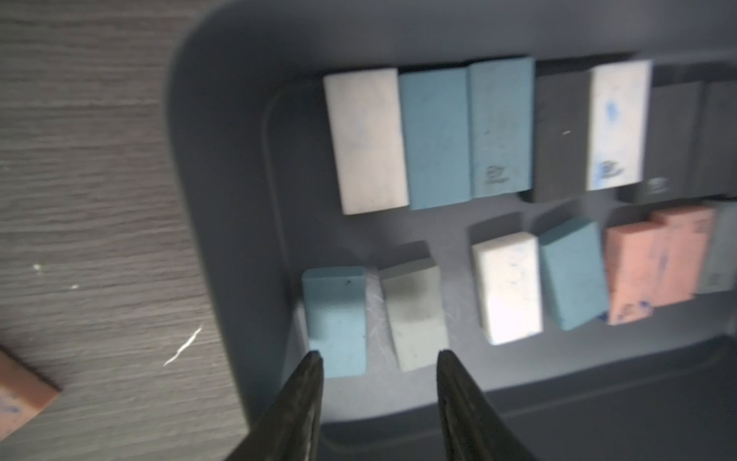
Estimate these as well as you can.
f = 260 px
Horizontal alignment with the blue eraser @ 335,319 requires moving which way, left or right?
left
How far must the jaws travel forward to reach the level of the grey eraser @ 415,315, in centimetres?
2.1
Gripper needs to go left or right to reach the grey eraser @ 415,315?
right
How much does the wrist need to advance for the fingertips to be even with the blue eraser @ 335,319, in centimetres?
1.5
